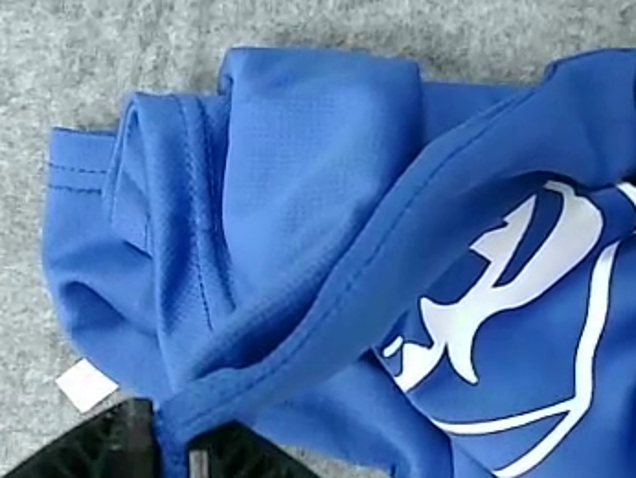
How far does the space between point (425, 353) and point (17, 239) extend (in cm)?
12.7

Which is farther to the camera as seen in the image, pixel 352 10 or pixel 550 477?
pixel 352 10

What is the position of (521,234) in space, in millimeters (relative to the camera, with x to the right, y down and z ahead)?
(50, -1, 218)

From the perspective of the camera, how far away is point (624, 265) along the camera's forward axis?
0.226m

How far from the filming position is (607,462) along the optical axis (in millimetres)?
213

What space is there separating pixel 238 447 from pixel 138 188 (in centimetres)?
11.8

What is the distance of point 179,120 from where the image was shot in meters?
0.213

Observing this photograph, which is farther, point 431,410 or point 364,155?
point 431,410

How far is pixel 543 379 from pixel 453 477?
0.041 meters

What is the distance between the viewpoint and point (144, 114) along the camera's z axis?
21.3cm

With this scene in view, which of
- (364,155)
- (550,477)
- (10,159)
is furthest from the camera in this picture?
(10,159)

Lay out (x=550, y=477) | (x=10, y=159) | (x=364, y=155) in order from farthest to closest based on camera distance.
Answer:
1. (x=10, y=159)
2. (x=550, y=477)
3. (x=364, y=155)

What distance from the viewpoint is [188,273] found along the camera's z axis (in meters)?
0.212

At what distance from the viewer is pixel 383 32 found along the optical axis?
0.833ft

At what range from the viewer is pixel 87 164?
9.15 inches

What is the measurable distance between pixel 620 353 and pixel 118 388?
14.2 cm

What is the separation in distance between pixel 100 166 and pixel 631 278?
0.143 metres

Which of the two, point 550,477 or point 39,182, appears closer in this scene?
point 550,477

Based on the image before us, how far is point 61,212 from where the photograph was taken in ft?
0.762

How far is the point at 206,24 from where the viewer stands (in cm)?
24.8

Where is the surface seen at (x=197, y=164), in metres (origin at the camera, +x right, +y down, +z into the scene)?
(-0.030, -0.019, 0.211)

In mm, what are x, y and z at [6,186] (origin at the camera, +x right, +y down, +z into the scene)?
(-95, -16, 247)

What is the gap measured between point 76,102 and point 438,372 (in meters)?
0.131
